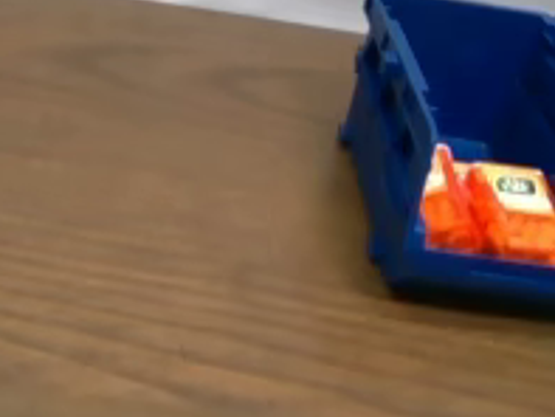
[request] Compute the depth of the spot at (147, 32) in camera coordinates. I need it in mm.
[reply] ~563 mm
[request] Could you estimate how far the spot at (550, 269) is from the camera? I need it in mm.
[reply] ~383 mm
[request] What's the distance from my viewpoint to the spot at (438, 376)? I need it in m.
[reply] ~0.371 m
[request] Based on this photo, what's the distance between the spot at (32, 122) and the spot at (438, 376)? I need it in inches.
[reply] ~9.0 in
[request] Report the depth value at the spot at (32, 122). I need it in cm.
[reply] ~45.0 cm
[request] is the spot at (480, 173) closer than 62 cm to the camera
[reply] yes
